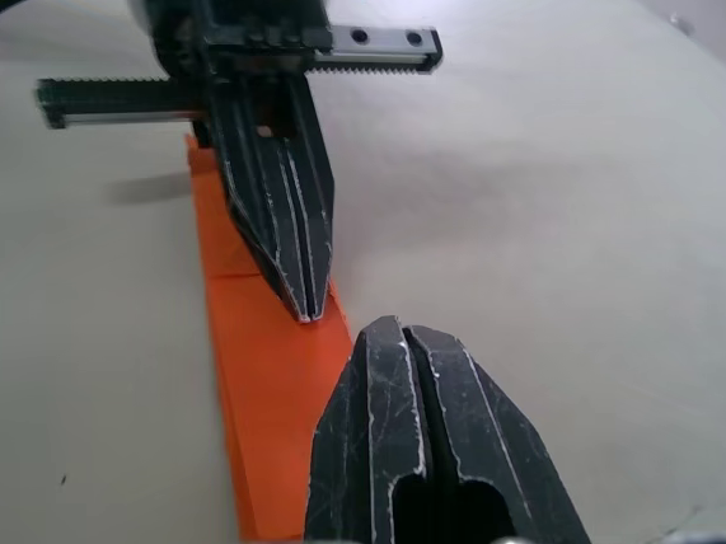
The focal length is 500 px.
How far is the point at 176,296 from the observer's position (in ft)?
0.498

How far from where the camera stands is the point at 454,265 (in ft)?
0.564

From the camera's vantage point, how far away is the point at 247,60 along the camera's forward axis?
0.448ft

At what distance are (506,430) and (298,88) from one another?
118 millimetres

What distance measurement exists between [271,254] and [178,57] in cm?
6.8

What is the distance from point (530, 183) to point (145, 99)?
14.9cm

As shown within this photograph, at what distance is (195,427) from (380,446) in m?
0.082

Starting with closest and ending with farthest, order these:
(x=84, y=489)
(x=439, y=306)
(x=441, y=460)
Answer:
(x=441, y=460), (x=84, y=489), (x=439, y=306)

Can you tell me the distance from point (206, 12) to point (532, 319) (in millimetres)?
131

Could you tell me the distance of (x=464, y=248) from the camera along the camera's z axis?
0.178m

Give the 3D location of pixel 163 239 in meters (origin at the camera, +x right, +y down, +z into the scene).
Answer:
(-0.066, -0.011, 0.166)

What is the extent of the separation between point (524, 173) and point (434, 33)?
0.262 feet

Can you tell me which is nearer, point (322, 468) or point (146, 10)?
point (322, 468)

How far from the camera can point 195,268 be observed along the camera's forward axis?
0.159m

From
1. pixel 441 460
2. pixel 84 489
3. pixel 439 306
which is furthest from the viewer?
pixel 439 306

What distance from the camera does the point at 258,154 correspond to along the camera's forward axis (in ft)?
0.462

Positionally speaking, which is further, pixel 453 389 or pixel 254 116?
pixel 254 116

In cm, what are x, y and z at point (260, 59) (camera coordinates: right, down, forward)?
(-2.8, -5.9, 13.7)

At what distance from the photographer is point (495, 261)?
0.577 feet

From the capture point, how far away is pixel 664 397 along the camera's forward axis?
0.482 feet

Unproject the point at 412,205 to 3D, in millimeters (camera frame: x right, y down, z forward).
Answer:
(19, -25, 190)

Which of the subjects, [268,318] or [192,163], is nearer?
[268,318]

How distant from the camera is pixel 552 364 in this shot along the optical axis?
14.9 cm
